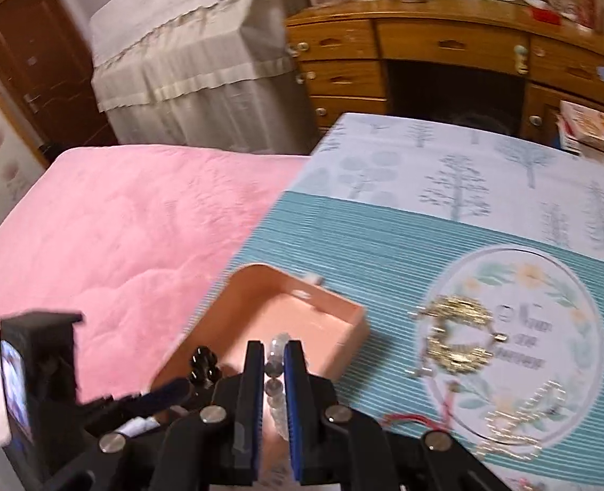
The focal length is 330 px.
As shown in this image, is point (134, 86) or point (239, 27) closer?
point (239, 27)

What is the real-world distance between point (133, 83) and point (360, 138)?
1641 mm

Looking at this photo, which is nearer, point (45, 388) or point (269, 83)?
point (45, 388)

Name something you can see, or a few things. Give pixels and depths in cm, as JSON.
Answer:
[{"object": "wooden desk", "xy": [457, 57], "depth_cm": 80.3}, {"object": "brown door", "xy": [31, 57], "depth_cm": 176.2}, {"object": "pale cloth", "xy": [186, 41], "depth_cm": 116.2}, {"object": "pink quilted blanket", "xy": [101, 239], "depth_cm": 73.9}]

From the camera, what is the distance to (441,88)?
948 mm

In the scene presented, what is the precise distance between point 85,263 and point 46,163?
194.9 cm

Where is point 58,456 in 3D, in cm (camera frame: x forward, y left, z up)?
(9.1, 10.7, -9.4)

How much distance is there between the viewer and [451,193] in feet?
1.19

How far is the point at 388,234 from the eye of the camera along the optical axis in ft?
1.15

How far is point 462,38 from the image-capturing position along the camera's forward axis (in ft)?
2.44

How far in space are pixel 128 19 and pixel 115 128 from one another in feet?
2.81

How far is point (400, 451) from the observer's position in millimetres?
65

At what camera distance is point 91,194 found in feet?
3.06

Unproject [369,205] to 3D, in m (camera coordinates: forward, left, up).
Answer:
(0.385, -0.081, 0.048)

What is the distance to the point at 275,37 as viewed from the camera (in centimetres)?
110.1

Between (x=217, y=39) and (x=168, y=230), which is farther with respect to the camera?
(x=217, y=39)

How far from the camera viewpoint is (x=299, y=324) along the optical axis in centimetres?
30.4

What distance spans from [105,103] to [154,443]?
238.9cm
